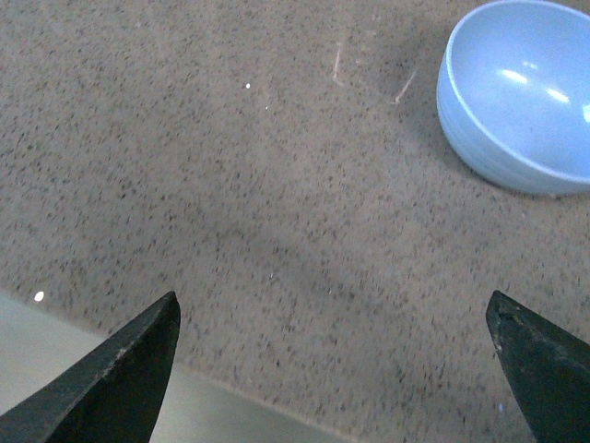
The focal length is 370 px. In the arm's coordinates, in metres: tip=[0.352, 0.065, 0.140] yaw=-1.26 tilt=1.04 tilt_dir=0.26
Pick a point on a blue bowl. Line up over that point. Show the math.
Blue bowl: at (521, 92)
Going straight down, the gripper lands at: (289, 366)
Offset right in the picture ≈ 0.168 m
Offset up in the picture ≈ 0.193 m
Picture right, in the arm's axes = (cos(yaw), sin(yaw)) = (cos(-1.26), sin(-1.26)) = (0.306, -0.952)
Picture up, in the arm's axes = (-sin(yaw), cos(yaw)) = (0.952, 0.306)
Move = offset right × picture right + offset up × picture up = 0.168 × (0.306, -0.952) + 0.193 × (0.952, 0.306) = (0.235, -0.101) m
Target = tip + move = (0.352, 0.065) + (0.235, -0.101) = (0.587, -0.036) m
Length of the move = √(0.235² + (-0.101)²) = 0.256 m
Already lined up (within 0.02 m)? 0.256 ≥ 0.02, so no
